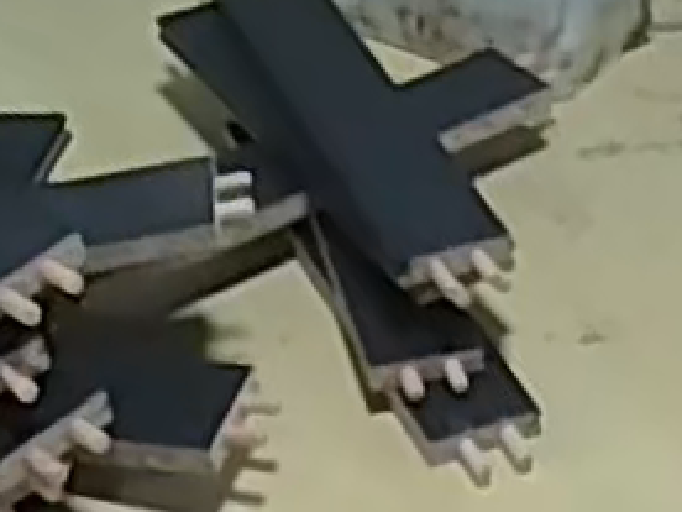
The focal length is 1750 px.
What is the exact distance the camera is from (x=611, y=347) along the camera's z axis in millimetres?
836

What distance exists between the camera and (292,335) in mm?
856

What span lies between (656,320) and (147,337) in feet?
0.82

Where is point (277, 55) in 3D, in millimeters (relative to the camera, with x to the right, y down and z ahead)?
(-33, -105, 929)

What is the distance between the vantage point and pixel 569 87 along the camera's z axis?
39.14 inches

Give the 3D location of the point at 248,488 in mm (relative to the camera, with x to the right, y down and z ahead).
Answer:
(-40, 101, 765)

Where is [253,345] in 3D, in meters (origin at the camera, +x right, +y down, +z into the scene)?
(-0.042, 0.043, 0.851)

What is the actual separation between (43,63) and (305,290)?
245 mm

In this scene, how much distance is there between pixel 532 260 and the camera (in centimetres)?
89.1

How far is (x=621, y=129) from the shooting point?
0.98 m

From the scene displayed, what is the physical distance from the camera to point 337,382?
0.82 meters

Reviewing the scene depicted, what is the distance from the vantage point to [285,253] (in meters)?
0.90

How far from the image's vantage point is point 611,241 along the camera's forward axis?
0.91 metres

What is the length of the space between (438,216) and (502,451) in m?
0.12

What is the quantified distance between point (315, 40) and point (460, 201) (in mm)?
148

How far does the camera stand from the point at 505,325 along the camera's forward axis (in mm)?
845
